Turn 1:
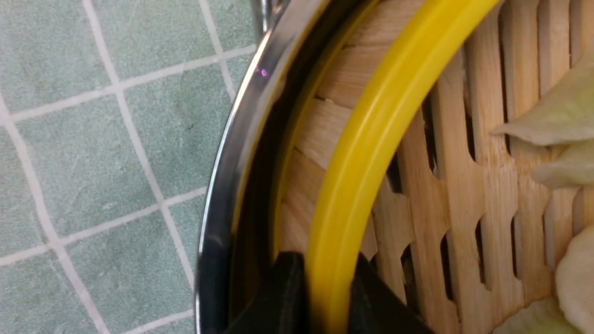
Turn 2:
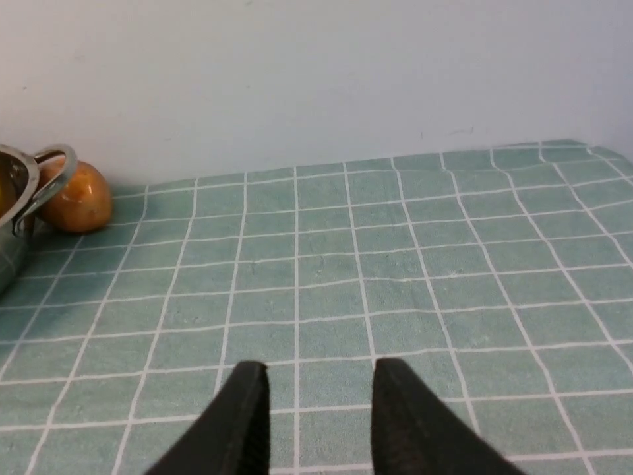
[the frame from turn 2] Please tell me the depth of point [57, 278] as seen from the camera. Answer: 46.7 cm
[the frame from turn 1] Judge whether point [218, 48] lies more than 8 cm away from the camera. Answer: Yes
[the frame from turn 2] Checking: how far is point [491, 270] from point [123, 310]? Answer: 25.4 cm
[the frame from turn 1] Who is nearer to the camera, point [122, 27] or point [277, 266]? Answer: Point [277, 266]
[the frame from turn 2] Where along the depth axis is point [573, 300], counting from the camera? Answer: 36.1 cm
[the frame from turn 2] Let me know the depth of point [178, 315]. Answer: 40.3 cm
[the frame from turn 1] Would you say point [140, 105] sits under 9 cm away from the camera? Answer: No
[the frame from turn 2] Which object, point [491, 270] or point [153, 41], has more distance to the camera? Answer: Point [153, 41]
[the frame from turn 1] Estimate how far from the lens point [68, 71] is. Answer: 15.8 cm
